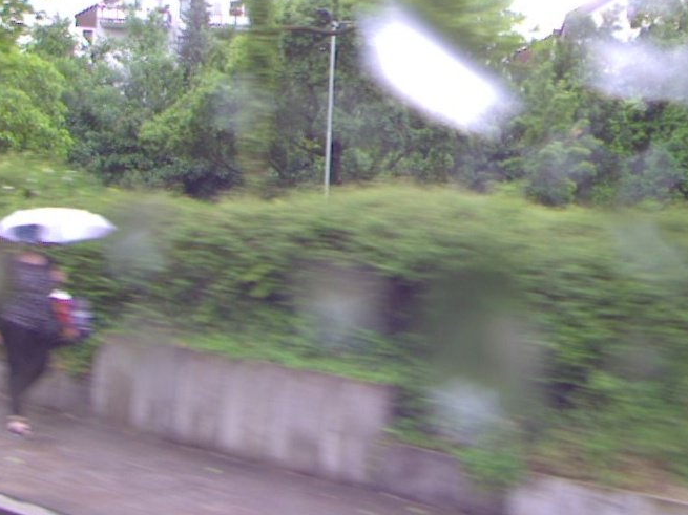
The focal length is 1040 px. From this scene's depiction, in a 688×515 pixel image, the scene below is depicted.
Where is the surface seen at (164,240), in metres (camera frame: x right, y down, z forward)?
(-1.60, -0.14, 9.35)

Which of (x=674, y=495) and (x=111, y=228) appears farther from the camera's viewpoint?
(x=111, y=228)

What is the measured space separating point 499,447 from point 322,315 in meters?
1.87

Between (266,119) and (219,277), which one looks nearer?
(219,277)

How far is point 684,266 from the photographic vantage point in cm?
754

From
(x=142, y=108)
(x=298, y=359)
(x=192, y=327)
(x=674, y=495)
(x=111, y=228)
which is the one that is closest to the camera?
(x=674, y=495)

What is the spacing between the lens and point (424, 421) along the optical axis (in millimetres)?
7381

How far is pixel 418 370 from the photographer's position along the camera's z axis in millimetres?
7637

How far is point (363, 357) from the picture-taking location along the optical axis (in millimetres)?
7931

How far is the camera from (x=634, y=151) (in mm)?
51555

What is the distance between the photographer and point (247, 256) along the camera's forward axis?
8.73 metres

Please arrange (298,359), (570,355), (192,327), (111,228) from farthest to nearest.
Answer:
(111,228) > (192,327) > (298,359) > (570,355)

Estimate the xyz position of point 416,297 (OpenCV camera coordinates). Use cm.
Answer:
(57, 30, 804)

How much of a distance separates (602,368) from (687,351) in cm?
87

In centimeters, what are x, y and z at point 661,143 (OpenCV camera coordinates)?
(1562, -537, 5062)

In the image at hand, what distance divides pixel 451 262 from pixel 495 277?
0.41 m

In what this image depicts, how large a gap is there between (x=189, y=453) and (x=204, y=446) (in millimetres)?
197

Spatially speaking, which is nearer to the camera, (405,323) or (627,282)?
(627,282)

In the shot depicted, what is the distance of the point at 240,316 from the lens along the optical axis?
869 cm

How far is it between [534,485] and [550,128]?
3667 cm

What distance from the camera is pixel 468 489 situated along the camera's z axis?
6880 mm

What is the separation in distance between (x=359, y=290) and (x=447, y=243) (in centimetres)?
77

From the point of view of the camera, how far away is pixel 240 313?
8688 mm
